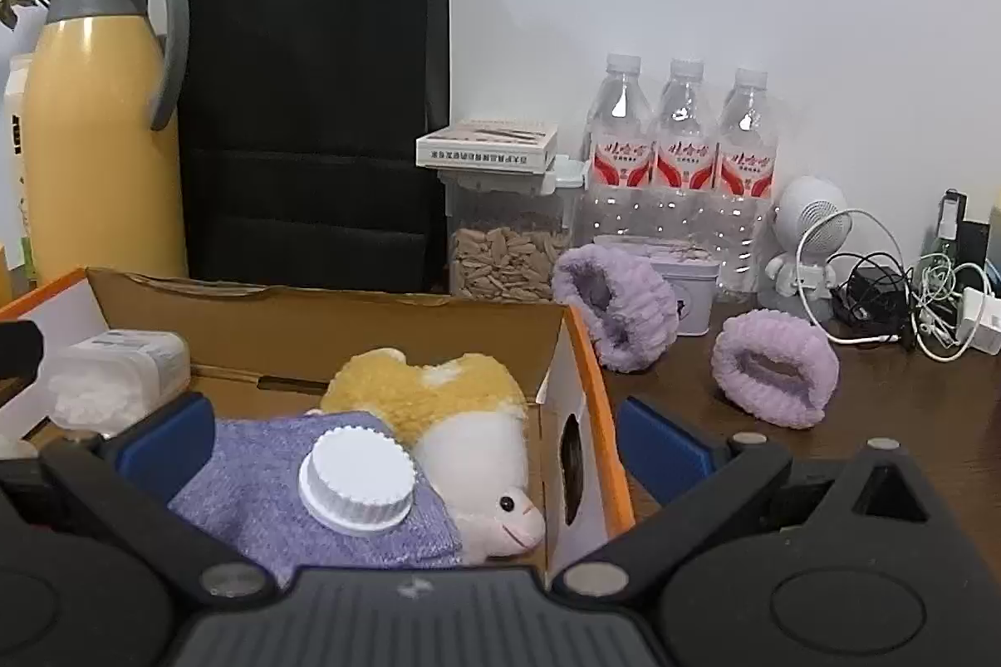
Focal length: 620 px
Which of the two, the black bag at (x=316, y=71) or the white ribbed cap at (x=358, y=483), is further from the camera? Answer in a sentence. For the black bag at (x=316, y=71) versus the white ribbed cap at (x=358, y=483), the deeper object is the black bag.
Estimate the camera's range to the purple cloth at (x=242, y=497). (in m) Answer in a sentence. The purple cloth at (x=242, y=497) appears at a camera distance of 0.196 m.
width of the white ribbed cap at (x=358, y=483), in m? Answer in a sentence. The real-world width of the white ribbed cap at (x=358, y=483) is close to 0.039 m.
